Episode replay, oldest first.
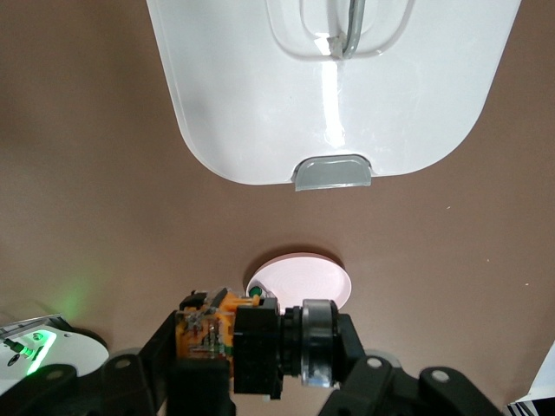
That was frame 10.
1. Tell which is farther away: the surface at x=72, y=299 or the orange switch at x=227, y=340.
surface at x=72, y=299
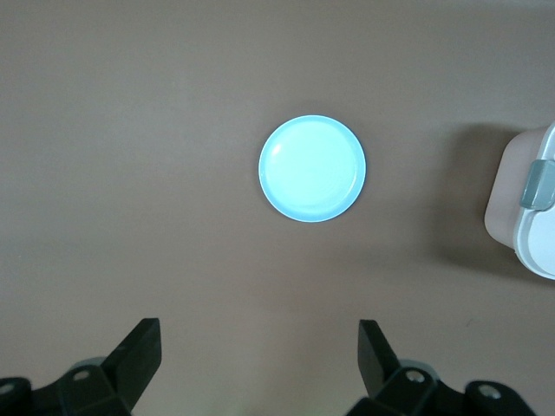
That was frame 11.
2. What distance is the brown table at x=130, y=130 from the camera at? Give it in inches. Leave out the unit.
24.3
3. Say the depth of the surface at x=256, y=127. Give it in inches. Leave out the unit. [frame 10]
9.9
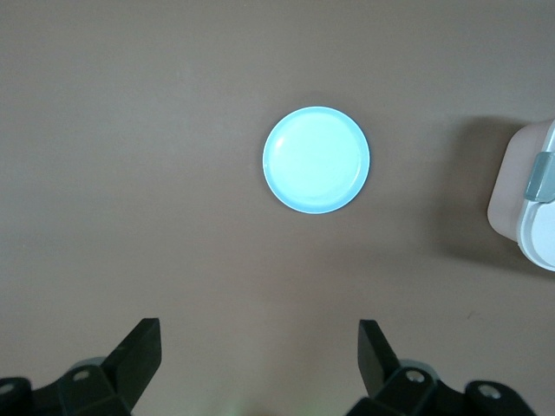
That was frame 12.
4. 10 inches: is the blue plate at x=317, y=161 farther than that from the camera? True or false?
true
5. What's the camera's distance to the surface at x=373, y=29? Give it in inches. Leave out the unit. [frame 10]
8.6
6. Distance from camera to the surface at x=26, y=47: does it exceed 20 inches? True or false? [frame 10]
false
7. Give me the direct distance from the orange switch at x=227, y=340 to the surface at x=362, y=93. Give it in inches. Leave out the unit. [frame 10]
7.6
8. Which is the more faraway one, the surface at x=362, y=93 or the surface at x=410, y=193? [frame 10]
surface at x=410, y=193
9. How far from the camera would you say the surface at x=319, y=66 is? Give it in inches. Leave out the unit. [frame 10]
9.0
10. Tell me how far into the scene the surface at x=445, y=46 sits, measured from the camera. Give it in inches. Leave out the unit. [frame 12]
22.1
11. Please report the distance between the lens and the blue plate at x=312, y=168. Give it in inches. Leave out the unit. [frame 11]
23.6
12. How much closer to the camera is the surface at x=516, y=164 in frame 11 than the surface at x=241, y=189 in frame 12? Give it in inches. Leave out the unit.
4.5
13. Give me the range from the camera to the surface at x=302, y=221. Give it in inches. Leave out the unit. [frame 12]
24.5
